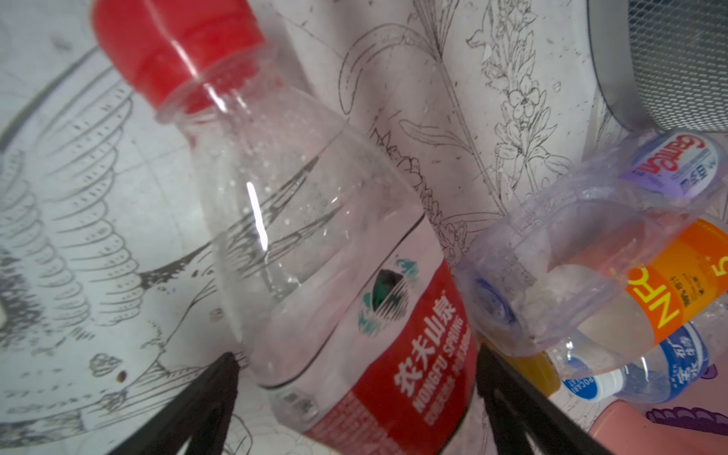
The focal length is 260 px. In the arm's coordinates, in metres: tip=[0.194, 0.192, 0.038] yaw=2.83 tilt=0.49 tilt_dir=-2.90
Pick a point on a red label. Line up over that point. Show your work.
Red label: at (393, 354)
Where the gripper would land: (359, 369)
Gap right in the picture ≈ 0.006 m
Gap up in the picture ≈ 0.015 m
Picture right, in the arm's axes = (cos(yaw), sin(yaw)) = (cos(2.83), sin(2.83)) = (-0.952, 0.307)
Picture up, in the arm's axes = (-sin(yaw), cos(yaw)) = (-0.307, -0.952)
Move = gap right × picture right + gap up × picture up = 0.006 × (-0.952, 0.307) + 0.015 × (-0.307, -0.952) = (-0.010, -0.012) m
Goal = tip + move = (0.194, 0.192) + (-0.010, -0.012) = (0.184, 0.180) m
Length of the move = √((-0.010)² + (-0.012)²) = 0.016 m
Lined up already (within 0.02 m)? 0.016 < 0.02, so yes
